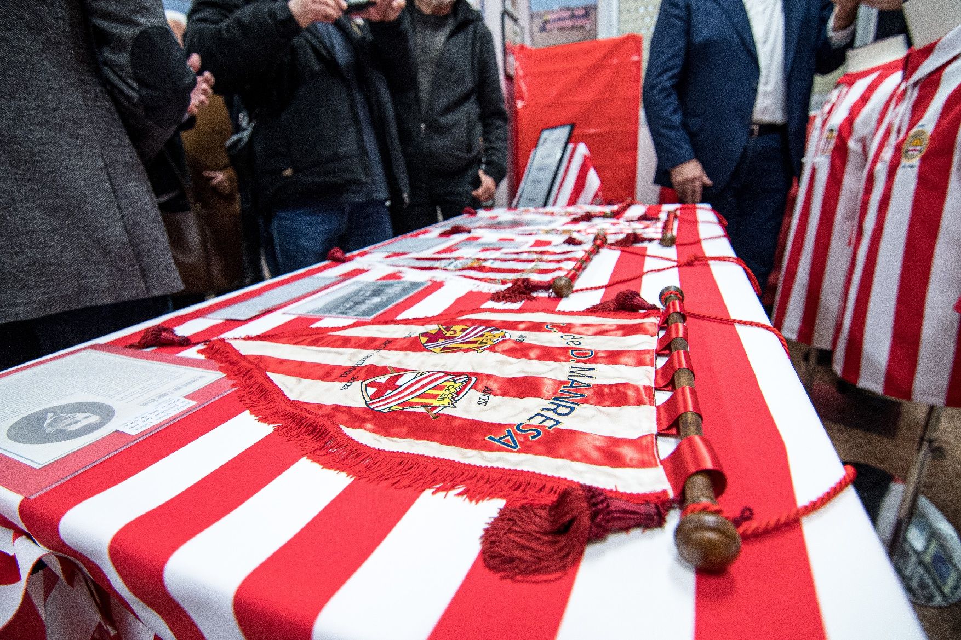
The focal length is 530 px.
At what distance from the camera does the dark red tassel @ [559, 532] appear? 32.7cm
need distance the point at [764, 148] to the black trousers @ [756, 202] 16.7cm
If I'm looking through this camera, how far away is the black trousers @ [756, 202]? 173.4cm
